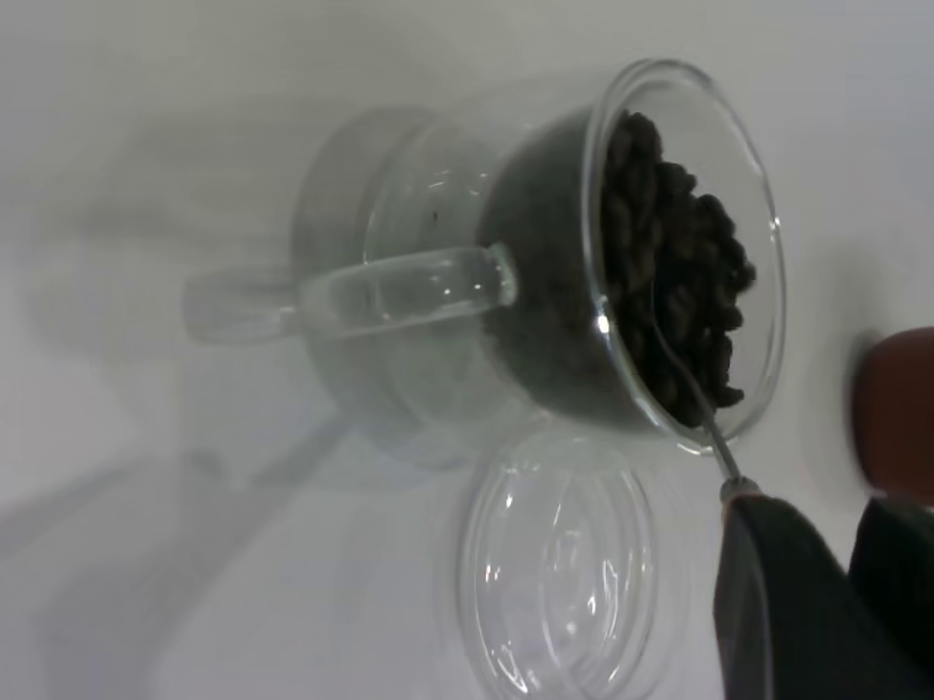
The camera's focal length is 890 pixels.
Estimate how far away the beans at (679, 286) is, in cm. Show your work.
Actual size: about 7.2 cm
Opposite edges: (612, 141), (735, 404)
Size in pixels = sqrt((735 - 612)^2 + (404 - 141)^2) = 290 px
Distance from the camera = focal length * actual size / size in pixels = 890 * 7.2 / 290 = 22.1 cm
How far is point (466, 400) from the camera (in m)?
0.258
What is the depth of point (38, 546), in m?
0.173
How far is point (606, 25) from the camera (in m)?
0.339
